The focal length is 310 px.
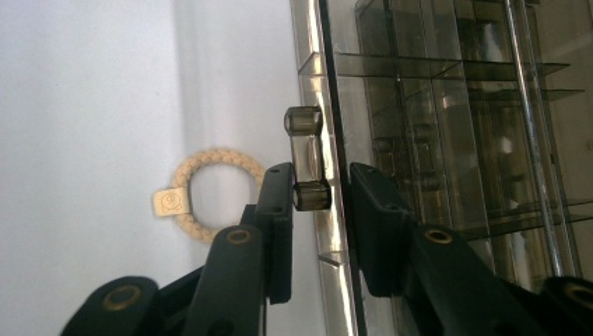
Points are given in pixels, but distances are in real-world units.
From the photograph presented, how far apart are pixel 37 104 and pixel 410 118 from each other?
7.74 inches

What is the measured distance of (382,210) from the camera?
75 mm

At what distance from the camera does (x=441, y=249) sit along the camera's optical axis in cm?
6.7

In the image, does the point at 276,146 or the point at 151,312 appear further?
the point at 276,146

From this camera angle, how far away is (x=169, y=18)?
0.584 ft

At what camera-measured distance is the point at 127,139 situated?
6.46 inches

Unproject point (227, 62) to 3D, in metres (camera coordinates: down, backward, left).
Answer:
(-0.064, -0.186, 0.042)

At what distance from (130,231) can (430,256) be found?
0.150 meters

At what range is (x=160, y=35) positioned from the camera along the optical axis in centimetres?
17.5

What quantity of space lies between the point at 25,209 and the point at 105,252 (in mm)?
42

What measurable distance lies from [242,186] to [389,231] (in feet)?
0.386

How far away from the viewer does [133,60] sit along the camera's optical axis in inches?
6.67

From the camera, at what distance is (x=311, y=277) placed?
0.185 m

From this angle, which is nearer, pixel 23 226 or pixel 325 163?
pixel 325 163

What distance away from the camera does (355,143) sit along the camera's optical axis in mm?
206

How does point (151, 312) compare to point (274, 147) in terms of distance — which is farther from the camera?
point (274, 147)

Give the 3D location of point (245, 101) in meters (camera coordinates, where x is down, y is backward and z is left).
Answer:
(-0.041, -0.186, 0.031)

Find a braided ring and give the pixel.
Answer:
(206, 193)
